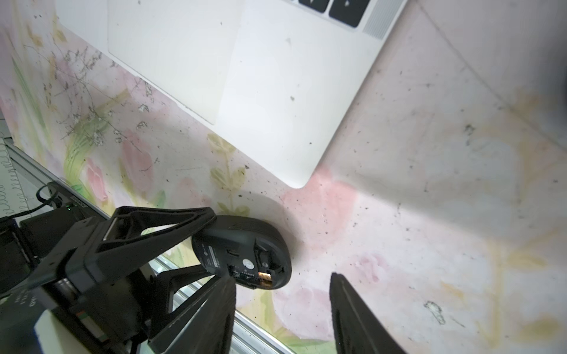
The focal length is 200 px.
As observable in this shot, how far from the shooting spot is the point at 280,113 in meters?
0.131

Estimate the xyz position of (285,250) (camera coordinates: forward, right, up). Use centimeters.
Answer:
(15.3, 0.3, -5.6)

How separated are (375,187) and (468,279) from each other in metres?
0.074

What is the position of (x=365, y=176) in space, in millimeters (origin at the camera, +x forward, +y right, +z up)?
(128, 55, -2)

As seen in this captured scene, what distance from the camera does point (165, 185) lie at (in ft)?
0.750

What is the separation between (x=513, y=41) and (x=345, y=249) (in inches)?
5.34

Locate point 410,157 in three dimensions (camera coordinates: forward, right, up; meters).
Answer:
(0.114, 0.075, 0.008)

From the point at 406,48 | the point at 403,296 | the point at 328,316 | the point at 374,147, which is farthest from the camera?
the point at 328,316

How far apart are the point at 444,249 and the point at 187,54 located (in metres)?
0.215

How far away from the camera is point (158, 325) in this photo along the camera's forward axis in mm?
158

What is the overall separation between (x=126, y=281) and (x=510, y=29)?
27.0cm

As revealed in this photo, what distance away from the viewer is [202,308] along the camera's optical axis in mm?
73

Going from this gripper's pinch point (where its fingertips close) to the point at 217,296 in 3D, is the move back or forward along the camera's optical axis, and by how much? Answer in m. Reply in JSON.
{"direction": "back", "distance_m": 0.017}

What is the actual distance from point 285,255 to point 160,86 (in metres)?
0.169

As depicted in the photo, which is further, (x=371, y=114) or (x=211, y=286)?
(x=211, y=286)

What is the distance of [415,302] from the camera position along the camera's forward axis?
0.139m

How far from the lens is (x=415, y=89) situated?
104 millimetres

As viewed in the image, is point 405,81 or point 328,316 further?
point 328,316

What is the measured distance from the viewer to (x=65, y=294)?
0.396 ft

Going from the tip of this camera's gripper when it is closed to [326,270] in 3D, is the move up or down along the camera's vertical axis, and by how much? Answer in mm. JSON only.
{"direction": "down", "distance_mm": 25}

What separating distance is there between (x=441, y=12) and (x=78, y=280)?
9.30 inches

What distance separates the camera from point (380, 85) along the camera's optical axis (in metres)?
0.110

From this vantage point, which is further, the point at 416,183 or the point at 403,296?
the point at 403,296

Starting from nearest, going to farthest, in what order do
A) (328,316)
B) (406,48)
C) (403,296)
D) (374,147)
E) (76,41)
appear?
1. (406,48)
2. (374,147)
3. (403,296)
4. (328,316)
5. (76,41)

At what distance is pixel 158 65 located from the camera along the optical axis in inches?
6.54

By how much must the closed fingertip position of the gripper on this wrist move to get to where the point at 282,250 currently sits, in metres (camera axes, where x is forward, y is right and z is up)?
(0.055, 0.001, -0.004)

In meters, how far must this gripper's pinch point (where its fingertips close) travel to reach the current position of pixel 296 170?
0.067
